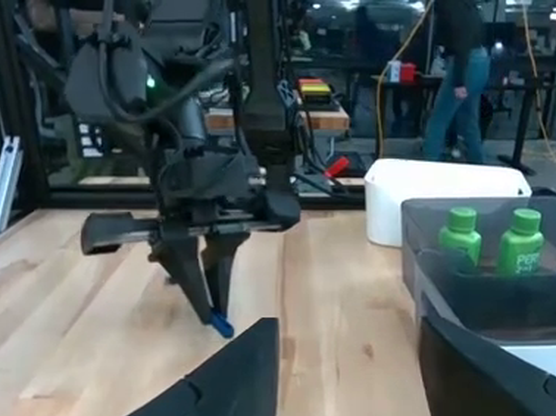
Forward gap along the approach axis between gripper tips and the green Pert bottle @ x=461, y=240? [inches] approximately 11.8 inches
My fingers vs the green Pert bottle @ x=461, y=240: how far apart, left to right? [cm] right by 11.6 centimeters
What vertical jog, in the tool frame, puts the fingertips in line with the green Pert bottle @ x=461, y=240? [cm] down by 7.3 centimeters
